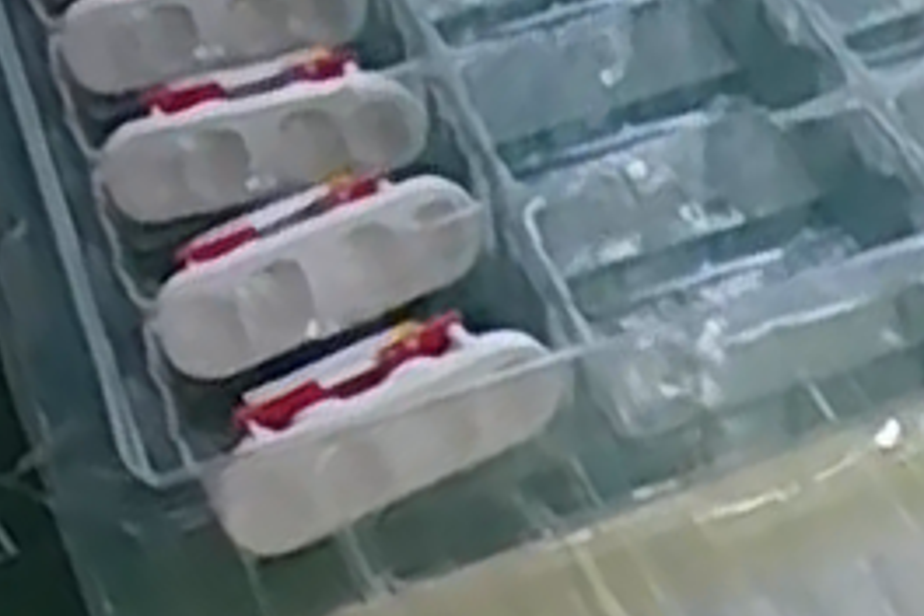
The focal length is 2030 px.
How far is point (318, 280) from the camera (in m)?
0.370
